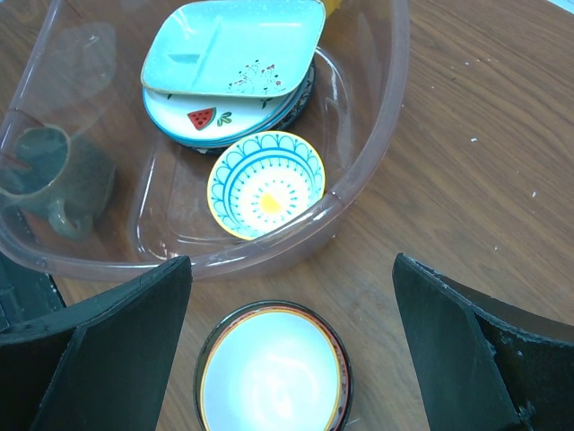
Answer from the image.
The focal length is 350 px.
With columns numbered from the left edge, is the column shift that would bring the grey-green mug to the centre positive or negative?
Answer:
positive
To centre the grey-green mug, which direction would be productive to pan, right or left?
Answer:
left
